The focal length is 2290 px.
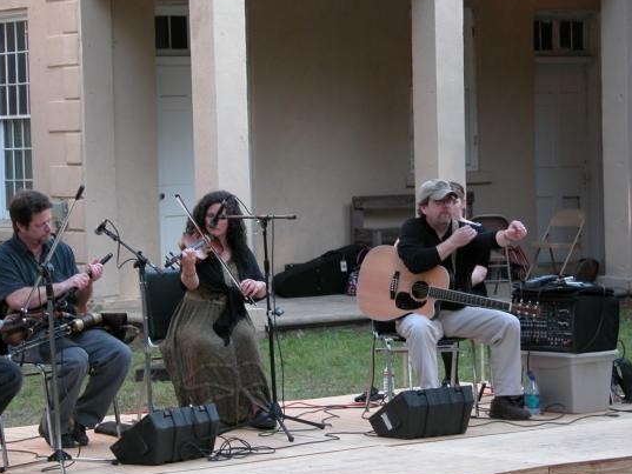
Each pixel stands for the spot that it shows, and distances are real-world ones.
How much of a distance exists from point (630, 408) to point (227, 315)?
2.23m

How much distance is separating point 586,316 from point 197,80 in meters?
6.28

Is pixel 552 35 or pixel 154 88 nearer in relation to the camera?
pixel 154 88

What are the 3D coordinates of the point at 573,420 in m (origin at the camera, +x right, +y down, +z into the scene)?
(1.31, 0.93, 11.62)

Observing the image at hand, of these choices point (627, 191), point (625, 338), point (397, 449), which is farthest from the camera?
point (627, 191)

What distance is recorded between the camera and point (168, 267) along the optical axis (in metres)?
12.0

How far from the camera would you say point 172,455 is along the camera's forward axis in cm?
1028

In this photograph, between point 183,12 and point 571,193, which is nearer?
point 183,12

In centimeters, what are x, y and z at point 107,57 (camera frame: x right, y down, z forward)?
(-174, -150, 1908)

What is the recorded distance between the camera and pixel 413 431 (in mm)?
10943

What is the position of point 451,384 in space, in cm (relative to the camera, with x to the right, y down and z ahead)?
(73, 79, 1229)

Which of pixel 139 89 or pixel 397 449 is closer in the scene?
pixel 397 449

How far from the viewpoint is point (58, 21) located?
19065 mm

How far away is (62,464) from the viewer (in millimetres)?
9871

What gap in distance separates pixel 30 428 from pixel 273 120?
29.8ft

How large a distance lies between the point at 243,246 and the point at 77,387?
1.24m

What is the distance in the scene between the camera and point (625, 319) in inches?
746

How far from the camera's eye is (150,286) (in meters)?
11.8

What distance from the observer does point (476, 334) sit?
467 inches

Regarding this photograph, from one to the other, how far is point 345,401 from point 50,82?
713cm

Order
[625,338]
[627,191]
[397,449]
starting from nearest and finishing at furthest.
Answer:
[397,449], [625,338], [627,191]

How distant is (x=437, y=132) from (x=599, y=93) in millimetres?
5068

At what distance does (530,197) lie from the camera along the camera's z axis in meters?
23.3
